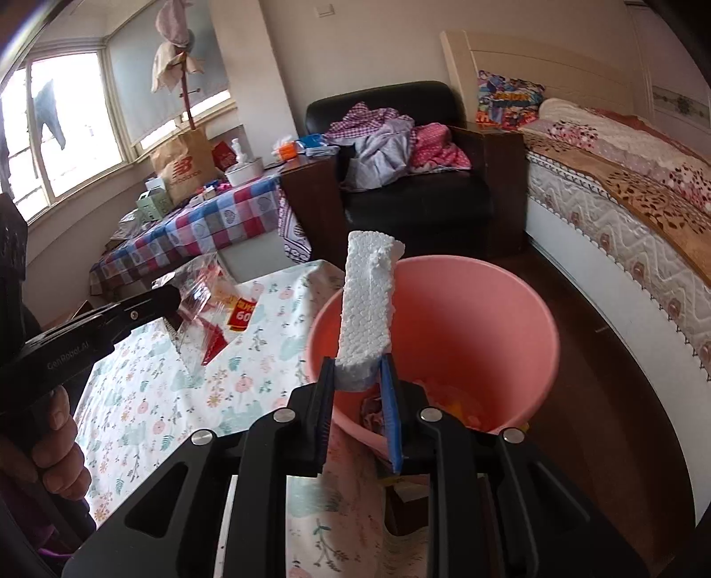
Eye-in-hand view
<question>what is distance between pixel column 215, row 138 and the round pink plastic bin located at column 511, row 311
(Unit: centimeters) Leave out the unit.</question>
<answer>181.1</answer>
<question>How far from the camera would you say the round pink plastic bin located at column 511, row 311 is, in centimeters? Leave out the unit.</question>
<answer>25.4</answer>
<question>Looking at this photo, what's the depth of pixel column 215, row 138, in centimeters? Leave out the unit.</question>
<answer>134.8</answer>
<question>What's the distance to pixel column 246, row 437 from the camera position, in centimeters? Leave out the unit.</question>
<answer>6.6</answer>
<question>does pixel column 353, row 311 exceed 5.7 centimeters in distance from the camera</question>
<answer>Yep</answer>
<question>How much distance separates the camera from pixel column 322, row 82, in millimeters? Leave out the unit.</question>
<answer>1181</answer>
